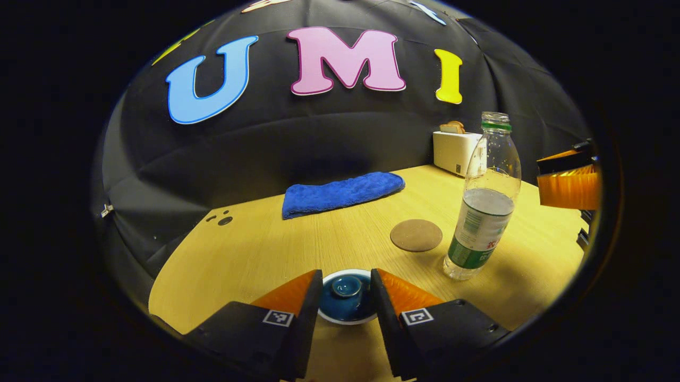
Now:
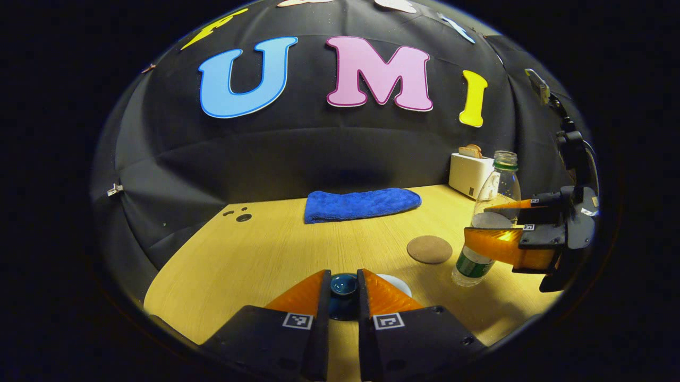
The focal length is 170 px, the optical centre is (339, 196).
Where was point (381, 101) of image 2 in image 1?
[349, 84]
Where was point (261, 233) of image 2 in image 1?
[240, 234]
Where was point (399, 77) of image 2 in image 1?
[366, 60]
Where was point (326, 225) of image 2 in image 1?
[305, 218]
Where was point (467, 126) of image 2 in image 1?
[445, 103]
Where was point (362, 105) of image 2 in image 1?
[328, 91]
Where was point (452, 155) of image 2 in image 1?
[434, 133]
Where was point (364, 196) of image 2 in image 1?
[343, 184]
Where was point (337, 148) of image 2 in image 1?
[308, 138]
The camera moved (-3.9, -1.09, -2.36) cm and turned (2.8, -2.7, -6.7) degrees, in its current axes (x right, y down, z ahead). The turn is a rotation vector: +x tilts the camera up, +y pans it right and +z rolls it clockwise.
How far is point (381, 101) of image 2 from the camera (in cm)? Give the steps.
Same point in image 1: (349, 84)
Lens distortion: too large to triangulate
Depth ≈ 41.4 cm
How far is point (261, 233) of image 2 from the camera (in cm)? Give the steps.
Same point in image 1: (240, 234)
Lens distortion: too large to triangulate
Depth ≈ 39.7 cm
